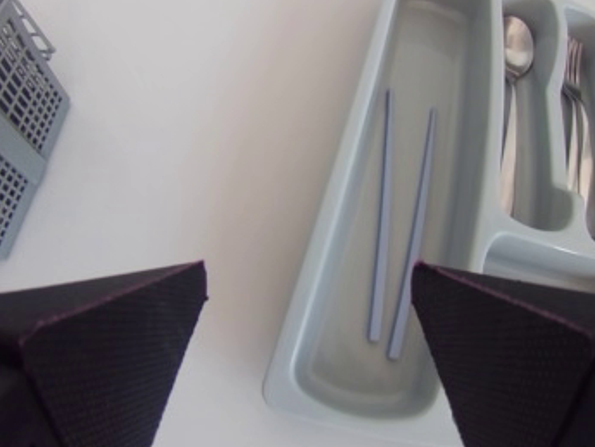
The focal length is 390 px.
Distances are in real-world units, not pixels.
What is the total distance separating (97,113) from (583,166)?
1.270 feet

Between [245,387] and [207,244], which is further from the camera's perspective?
[207,244]

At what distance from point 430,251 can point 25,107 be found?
0.948 feet

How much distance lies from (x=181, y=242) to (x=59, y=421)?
19.3 centimetres

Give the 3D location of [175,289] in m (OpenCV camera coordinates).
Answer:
(-0.031, 0.017, 0.096)

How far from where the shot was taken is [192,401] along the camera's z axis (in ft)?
0.676

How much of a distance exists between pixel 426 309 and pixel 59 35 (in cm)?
40.0

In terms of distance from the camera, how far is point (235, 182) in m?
0.252

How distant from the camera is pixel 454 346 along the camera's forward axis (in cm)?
8.9

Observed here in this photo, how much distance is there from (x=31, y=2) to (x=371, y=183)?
43.9cm

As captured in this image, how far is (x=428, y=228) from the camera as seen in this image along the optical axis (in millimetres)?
239

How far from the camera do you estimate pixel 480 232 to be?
19.3 cm

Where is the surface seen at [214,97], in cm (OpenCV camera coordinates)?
(-6.2, -9.2, 27.6)

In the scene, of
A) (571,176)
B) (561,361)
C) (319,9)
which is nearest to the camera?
(561,361)

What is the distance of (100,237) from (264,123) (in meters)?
0.138

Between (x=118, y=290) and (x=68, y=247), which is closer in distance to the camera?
(x=118, y=290)

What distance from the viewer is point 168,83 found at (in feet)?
0.923

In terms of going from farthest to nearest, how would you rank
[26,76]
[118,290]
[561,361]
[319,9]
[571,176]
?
[319,9]
[571,176]
[26,76]
[118,290]
[561,361]

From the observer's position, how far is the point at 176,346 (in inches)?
3.85

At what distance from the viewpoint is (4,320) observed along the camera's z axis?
1.88 inches

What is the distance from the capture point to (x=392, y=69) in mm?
284

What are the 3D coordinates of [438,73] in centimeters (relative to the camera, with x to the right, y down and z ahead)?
(11.4, -11.8, 28.3)

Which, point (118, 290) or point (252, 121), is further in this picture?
point (252, 121)
